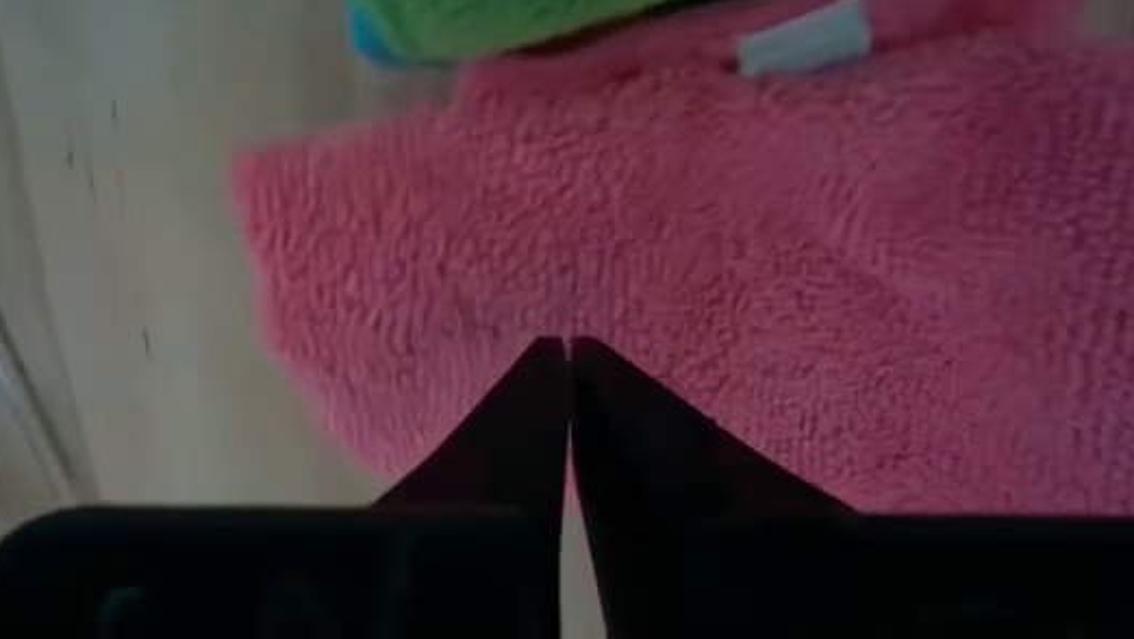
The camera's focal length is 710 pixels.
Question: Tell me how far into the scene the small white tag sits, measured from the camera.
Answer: ~11.5 centimetres.

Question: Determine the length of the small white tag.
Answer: ~2.1 centimetres.

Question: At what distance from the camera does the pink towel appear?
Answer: ~11.9 centimetres.

